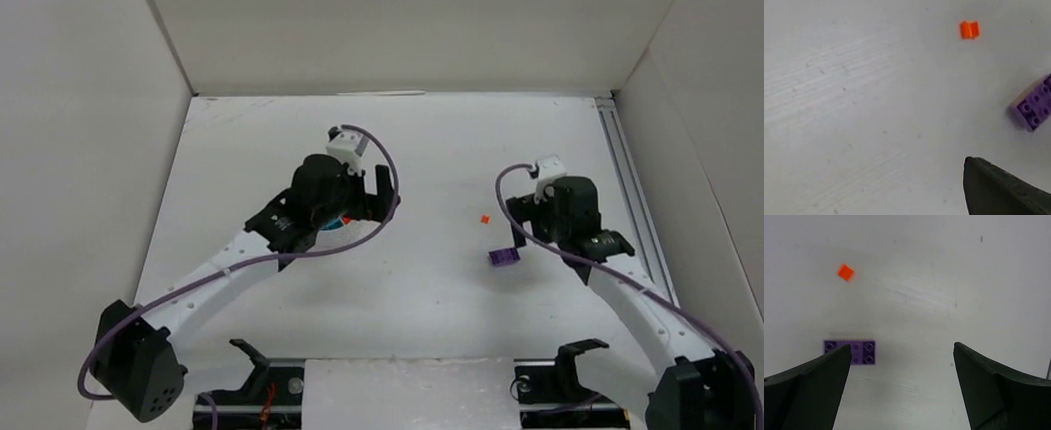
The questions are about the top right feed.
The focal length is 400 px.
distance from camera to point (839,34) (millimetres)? That's 362 mm.
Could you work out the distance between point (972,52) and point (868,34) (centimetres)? Best guess: 11.3 cm.
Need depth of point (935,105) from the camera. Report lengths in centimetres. 38.9 cm.
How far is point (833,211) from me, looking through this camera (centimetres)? Estimated at 32.4 cm.
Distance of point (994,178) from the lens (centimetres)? It's 12.2 cm away.
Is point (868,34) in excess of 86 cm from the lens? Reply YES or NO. NO.
